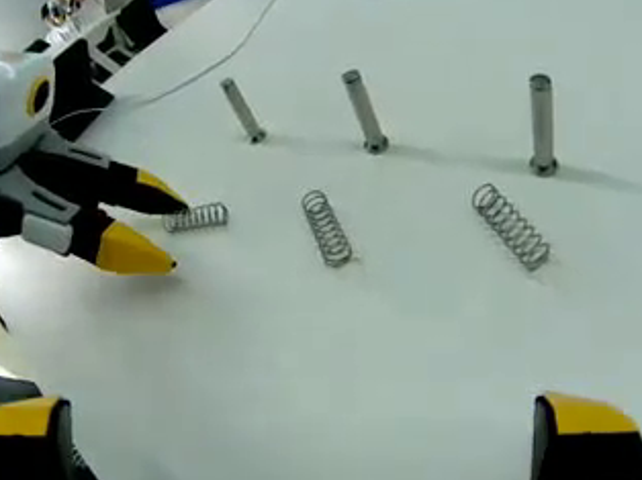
Input: How far away does the point at 283,117 sit from the point where this was shot? A rough figure will do. Reply in plain English.
Output: It's about 36 cm away.
Input: How far away does the point at 103,327 sit from the point where this was shot? A rough figure will do. Reply in plain English.
Output: It's about 27 cm away.
Input: How far away does the point at 411,240 sit from the point where this was shot? A rough figure will do. Reply in plain English.
Output: It's about 22 cm away.
Input: How far away does the point at 33,313 sit from the point where this was shot? A rough figure will do. Reply in plain English.
Output: It's about 31 cm away.
Input: How far away does the point at 95,260 sit from the point where this was shot? A rough figure will do. Reply in plain English.
Output: It's about 24 cm away.
Input: How far away does the point at 340,43 sit from the point where this was shot? A rough figure will do. Reply in plain English.
Output: It's about 43 cm away.
Input: What is the distance between the camera and the point at 522,291? A rough figure will do. Reply in plain English.
Output: I'd estimate 18 cm.
Input: How far apart, point to point, are the point at 33,313 and the point at 522,291? A rough figure will do. Reply in plain English.
Output: 37 cm
